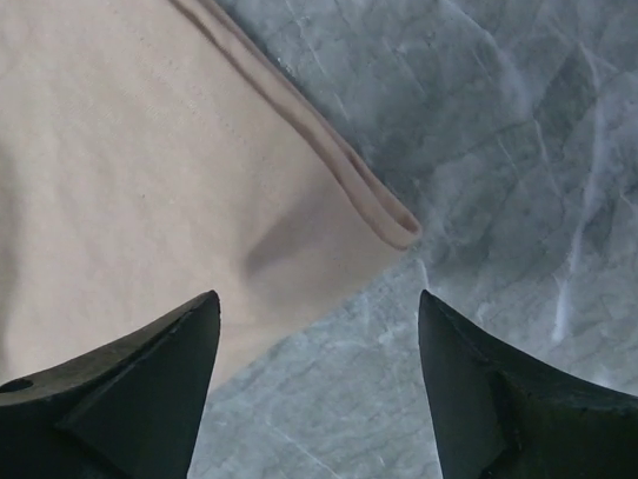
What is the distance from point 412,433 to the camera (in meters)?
0.19

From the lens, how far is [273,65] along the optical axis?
0.14 meters

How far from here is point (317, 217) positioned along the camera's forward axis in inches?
6.17

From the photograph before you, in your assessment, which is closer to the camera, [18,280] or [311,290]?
[311,290]

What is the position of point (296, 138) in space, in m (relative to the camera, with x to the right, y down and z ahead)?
(-0.007, -0.032, 0.146)

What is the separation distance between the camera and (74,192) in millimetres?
173

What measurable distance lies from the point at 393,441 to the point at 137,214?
14.1cm

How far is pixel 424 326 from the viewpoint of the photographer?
0.14 meters

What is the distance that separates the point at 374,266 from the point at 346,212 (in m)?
0.02

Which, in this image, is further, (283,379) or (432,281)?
(283,379)

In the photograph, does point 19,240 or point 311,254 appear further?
point 19,240

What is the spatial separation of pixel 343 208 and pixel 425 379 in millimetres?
60

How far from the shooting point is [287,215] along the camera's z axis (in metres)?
0.16

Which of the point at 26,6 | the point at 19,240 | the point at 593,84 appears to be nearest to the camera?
the point at 593,84

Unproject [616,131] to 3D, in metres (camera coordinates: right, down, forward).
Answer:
(0.083, -0.030, 0.126)

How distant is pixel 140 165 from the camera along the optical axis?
16.2 centimetres

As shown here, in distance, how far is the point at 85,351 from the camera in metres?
0.21

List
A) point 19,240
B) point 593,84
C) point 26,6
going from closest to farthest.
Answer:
1. point 593,84
2. point 26,6
3. point 19,240

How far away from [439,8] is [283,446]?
0.620 ft

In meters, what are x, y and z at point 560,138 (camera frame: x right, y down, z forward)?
(0.069, -0.029, 0.130)

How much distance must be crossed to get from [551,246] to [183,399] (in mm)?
118

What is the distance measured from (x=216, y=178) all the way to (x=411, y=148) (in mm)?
66

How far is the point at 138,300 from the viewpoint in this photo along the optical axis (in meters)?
0.19
